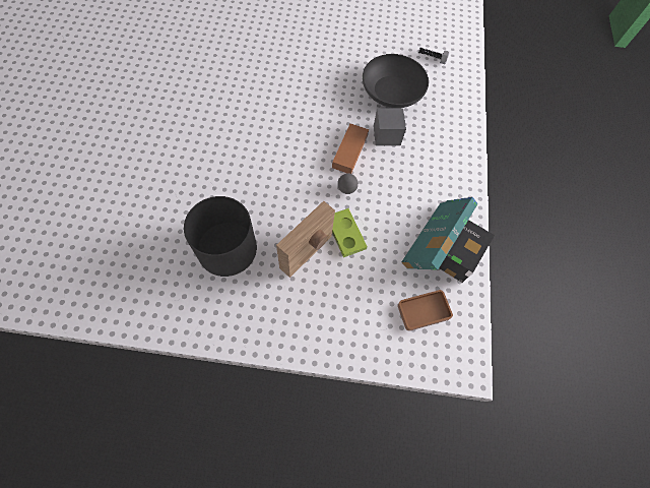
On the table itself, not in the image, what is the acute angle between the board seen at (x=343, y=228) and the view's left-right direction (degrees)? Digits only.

68

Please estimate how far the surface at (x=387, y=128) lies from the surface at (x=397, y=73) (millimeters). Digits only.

197

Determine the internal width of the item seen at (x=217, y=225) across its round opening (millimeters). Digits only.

103

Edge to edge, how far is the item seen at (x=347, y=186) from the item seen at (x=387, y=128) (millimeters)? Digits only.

103

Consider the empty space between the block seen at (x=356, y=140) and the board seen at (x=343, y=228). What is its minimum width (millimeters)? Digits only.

83

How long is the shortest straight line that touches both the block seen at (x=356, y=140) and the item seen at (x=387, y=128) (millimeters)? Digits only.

15

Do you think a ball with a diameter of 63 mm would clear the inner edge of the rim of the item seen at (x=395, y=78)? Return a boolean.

True

